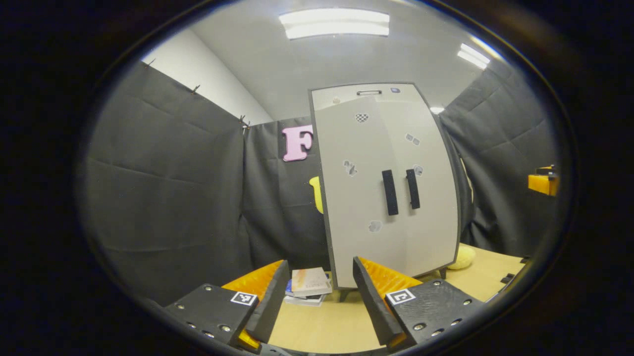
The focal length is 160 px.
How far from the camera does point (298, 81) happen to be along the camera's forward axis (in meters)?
2.225

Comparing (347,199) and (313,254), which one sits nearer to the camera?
(347,199)

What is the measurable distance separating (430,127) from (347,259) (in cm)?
72.1

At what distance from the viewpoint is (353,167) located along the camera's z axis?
1.908 ft

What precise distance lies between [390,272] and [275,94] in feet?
10.540

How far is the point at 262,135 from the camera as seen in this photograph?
134.0 centimetres

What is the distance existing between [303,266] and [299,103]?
3.166m

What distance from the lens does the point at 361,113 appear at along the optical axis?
60.7 cm

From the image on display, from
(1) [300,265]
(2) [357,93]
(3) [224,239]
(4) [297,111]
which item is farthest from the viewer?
(4) [297,111]

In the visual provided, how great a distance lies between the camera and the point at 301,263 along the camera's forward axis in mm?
1036

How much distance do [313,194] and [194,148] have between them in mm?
917

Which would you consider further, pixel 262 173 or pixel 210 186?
pixel 262 173

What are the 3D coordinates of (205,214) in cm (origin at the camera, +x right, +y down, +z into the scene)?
(-67.6, 23.7, 76.4)

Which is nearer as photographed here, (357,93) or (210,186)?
(357,93)

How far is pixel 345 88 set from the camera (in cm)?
66.5

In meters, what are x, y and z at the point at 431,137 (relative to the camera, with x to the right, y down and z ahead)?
(0.487, -0.208, 0.529)

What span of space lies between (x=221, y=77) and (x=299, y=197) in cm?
216.3

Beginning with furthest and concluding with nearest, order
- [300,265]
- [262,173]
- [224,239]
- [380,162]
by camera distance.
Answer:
1. [262,173]
2. [300,265]
3. [224,239]
4. [380,162]

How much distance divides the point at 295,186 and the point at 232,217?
21.45 inches

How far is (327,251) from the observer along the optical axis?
3.379 ft

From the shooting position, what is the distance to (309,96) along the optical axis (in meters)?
0.704

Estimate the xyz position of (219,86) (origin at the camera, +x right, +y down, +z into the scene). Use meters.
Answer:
(-1.297, -1.411, 1.425)

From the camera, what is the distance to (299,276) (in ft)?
2.485
